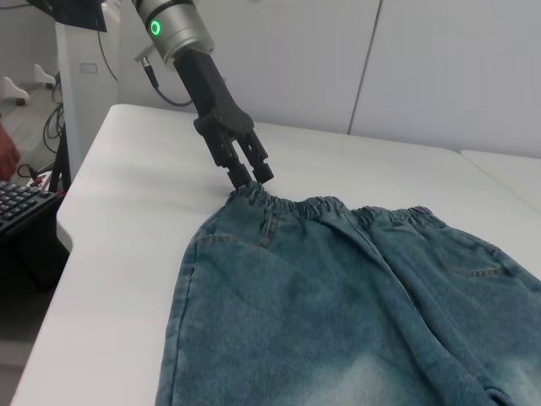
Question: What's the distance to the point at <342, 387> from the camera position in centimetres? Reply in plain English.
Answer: Depth: 33.0 centimeters.

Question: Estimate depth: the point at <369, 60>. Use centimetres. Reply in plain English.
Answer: Approximately 83.6 centimeters.

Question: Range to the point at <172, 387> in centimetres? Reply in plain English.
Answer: I'd say 30.2 centimeters.

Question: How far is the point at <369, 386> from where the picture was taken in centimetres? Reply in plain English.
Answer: Roughly 33.7 centimeters.

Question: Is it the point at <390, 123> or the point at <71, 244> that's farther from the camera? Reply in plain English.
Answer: The point at <390, 123> is further.

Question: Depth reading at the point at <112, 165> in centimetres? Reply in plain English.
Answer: About 59.3 centimeters.

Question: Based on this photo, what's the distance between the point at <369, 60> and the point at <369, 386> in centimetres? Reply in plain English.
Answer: Around 61.7 centimeters, point to point.

